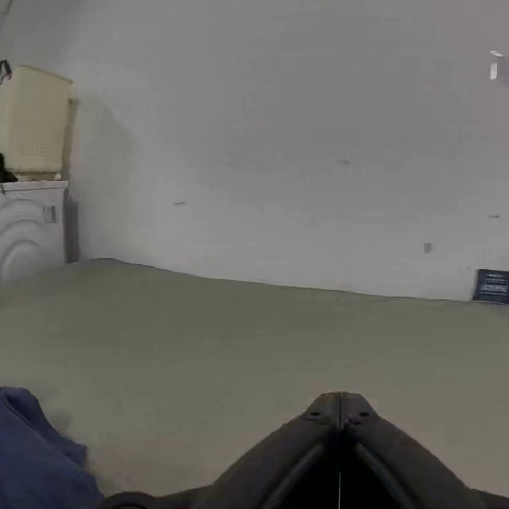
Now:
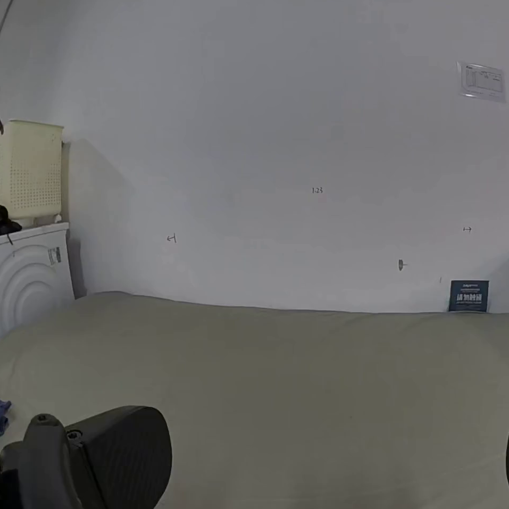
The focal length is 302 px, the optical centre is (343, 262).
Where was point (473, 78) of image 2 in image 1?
[501, 68]
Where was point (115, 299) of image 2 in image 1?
[110, 267]
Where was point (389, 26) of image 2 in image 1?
[426, 9]
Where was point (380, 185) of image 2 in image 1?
[410, 162]
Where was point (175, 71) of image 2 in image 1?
[201, 31]
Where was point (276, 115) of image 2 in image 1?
[306, 81]
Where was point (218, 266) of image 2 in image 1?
[228, 237]
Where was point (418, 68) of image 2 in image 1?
[453, 52]
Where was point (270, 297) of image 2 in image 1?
[284, 274]
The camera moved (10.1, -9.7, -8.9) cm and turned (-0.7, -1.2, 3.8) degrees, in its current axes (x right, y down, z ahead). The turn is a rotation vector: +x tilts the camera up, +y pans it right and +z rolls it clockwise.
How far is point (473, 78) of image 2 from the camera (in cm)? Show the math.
Same point in image 1: (501, 68)
Lens distortion: too large to triangulate
Depth ≈ 103.4 cm
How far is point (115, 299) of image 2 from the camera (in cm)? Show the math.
Same point in image 1: (110, 267)
Lens distortion: too large to triangulate
Depth ≈ 108.3 cm
